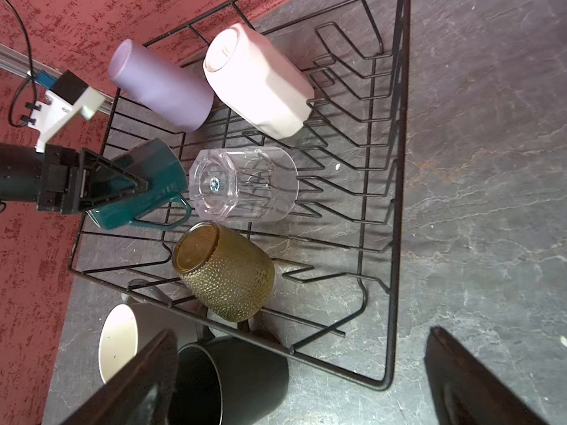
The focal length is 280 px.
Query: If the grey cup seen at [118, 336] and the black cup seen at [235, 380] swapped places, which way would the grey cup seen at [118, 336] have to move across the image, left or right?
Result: Right.
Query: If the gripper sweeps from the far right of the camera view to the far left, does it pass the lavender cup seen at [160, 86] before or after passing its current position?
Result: After.
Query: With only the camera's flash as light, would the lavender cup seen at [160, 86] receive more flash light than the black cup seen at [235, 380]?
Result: No.
